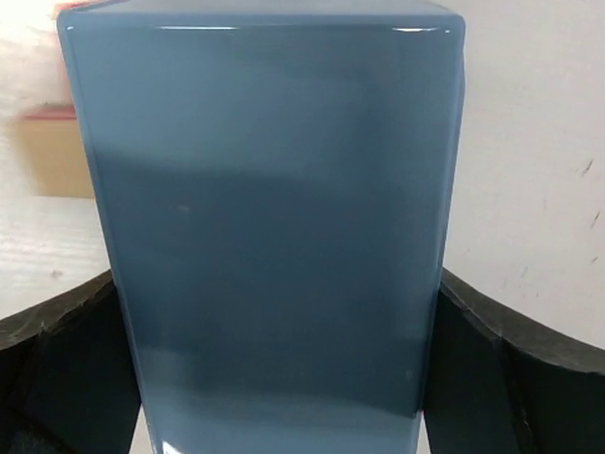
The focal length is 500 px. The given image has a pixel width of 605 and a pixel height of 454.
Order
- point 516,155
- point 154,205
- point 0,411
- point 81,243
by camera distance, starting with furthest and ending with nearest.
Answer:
point 516,155 → point 81,243 → point 154,205 → point 0,411

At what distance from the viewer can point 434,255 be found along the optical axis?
0.326 ft

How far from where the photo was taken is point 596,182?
27.8cm

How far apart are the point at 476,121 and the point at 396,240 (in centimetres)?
16.6

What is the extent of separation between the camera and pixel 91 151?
0.086 metres

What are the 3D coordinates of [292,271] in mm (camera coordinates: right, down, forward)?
(-2, 8, 97)

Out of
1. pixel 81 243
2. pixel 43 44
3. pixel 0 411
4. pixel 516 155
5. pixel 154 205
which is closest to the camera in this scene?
pixel 0 411

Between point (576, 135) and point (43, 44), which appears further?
point (576, 135)

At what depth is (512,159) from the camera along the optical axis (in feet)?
0.829

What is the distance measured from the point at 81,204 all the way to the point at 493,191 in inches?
7.83

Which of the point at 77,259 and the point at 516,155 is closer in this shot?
the point at 77,259

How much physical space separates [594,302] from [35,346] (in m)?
0.336

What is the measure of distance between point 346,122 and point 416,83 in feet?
0.043

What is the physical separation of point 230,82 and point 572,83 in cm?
22.9

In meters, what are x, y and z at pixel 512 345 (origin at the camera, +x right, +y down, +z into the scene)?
(0.033, 0.018, 0.078)

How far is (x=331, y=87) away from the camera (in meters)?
0.079

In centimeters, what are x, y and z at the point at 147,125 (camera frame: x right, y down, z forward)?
(-2.6, -1.7, 8.2)

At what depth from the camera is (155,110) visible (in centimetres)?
8.0

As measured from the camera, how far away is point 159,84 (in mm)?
78

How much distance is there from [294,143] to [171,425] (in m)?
0.076

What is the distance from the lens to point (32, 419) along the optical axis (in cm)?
7.8

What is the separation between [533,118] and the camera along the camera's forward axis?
0.246m

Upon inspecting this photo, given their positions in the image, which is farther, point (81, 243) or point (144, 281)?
point (81, 243)
